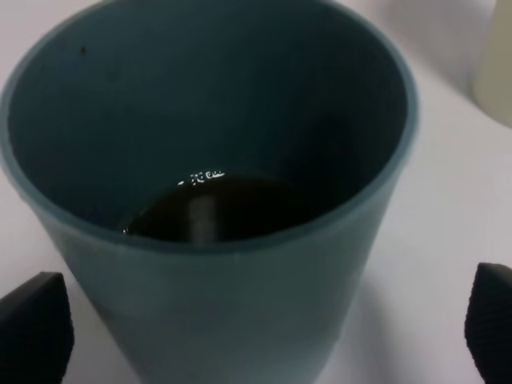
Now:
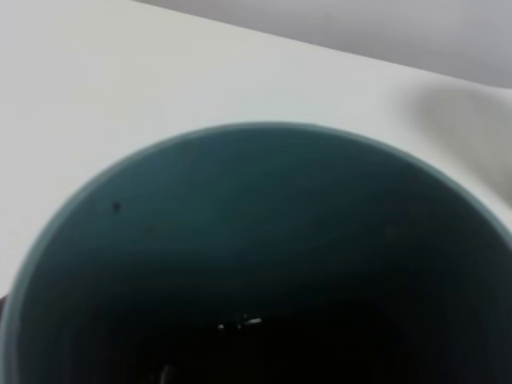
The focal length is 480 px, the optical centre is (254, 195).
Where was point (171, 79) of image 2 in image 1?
out of view
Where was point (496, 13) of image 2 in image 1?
out of view
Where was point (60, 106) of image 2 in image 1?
[41, 20]
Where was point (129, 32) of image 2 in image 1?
out of view
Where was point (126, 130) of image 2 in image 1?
hidden
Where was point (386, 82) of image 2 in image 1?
out of view
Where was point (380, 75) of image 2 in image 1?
out of view
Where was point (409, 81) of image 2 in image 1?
out of view
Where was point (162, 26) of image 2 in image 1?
out of view
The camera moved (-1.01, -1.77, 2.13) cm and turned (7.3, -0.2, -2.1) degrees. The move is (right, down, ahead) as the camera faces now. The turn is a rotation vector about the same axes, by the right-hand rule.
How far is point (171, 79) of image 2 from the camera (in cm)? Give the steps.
In image 1: out of view, so can't triangulate
Depth by eye: about 26.6 cm
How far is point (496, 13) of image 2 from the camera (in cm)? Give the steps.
In image 1: out of view, so can't triangulate
Depth by eye: about 28.2 cm
